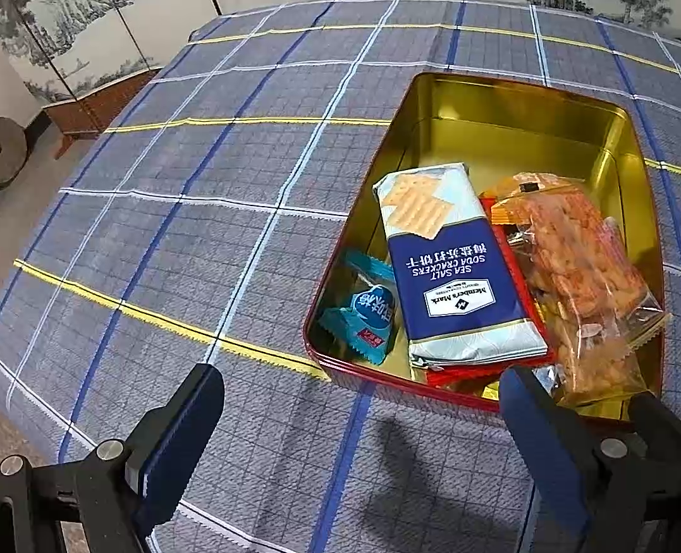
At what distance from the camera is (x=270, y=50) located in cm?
44.9

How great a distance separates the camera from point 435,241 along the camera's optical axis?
0.600 ft

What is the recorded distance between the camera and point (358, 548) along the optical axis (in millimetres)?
166

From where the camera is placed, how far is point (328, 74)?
0.384m

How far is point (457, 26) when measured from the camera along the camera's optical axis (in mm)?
405

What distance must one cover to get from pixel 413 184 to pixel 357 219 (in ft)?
0.122

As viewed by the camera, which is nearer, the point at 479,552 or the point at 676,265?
the point at 479,552

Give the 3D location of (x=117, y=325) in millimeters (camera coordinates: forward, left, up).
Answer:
(269, 176, -39)

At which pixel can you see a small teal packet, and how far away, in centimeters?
(363, 313), 20.2 centimeters

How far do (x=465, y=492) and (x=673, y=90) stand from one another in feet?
1.536

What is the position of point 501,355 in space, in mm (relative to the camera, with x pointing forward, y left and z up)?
(151, -67, -34)

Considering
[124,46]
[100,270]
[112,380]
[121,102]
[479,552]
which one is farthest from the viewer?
[121,102]

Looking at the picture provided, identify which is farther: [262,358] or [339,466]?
[262,358]

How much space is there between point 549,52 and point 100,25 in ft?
5.161

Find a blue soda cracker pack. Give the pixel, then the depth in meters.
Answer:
(446, 269), 0.172 meters

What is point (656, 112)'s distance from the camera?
27.1 cm

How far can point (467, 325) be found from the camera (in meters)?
0.154

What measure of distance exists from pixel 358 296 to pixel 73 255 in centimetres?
30.4

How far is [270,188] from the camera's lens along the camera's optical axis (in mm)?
303
